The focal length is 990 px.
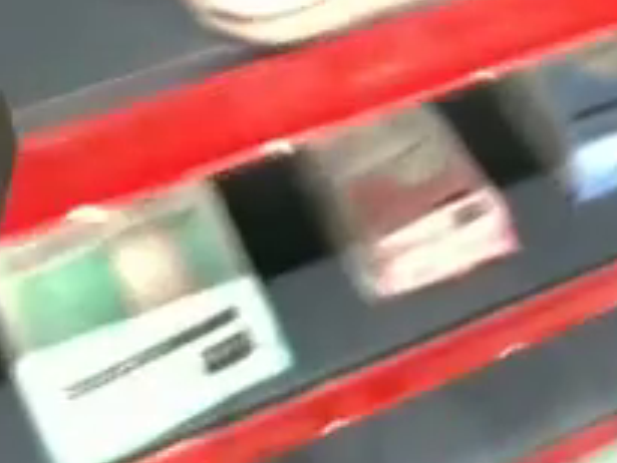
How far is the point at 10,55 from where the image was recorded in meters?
0.374

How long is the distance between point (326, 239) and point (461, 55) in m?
0.380

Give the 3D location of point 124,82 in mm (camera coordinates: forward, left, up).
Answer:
(368, 68, 56)

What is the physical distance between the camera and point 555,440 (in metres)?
1.109

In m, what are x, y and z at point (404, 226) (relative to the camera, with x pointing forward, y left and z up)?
(0.745, -0.073, 0.004)

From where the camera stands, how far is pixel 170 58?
14.71 inches

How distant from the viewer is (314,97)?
1.275 feet

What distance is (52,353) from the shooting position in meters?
0.660

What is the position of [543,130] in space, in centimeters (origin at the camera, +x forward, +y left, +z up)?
(80.5, -19.2, 8.3)

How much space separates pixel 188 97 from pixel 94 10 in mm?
56

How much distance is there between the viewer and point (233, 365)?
69.7 centimetres

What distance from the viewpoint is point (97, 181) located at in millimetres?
372

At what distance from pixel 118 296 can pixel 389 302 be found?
20.6 cm

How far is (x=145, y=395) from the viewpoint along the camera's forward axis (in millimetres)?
677

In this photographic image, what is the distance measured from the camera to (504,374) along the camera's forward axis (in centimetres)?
112.1

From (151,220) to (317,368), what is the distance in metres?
0.162

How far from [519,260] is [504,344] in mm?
70
